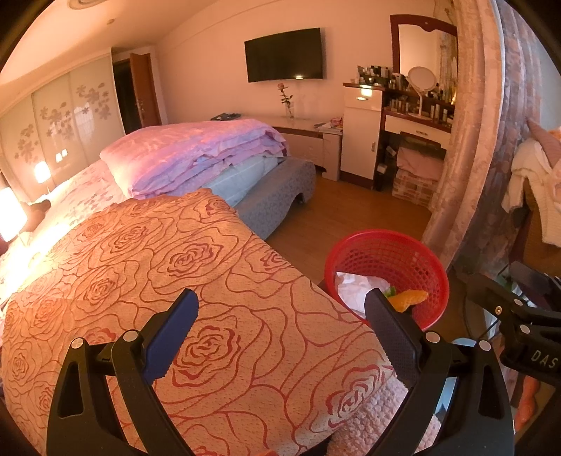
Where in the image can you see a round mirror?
[421, 81]

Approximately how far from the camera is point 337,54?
134.0 centimetres

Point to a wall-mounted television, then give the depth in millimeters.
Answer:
(284,54), 1539 millimeters

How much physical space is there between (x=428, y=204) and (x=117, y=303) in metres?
1.713

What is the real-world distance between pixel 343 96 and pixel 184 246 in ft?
6.251

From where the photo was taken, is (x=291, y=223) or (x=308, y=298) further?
(x=291, y=223)

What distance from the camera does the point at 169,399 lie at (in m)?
0.132

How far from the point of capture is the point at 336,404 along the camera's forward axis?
13.2 centimetres

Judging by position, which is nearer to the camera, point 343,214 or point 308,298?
point 308,298

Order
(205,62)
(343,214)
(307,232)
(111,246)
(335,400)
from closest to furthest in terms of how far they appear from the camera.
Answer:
(335,400) → (111,246) → (307,232) → (343,214) → (205,62)

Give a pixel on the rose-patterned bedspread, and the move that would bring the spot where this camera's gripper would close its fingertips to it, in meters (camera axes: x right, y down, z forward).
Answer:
[168, 267], offset (-0.149, 0.010, 0.129)

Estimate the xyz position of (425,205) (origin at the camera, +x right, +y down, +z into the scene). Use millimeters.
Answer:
(1064, -204, 1320)

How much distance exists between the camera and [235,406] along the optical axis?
133 mm

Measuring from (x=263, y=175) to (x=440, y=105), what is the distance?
1.372 meters

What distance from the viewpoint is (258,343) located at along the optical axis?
182 millimetres

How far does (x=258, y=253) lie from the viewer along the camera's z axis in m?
0.272

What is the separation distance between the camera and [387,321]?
8.3 centimetres

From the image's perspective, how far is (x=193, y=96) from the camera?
2.709 meters

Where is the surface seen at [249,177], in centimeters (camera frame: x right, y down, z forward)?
(-15.0, -27.2, 102.3)

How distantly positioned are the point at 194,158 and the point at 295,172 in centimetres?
57.6
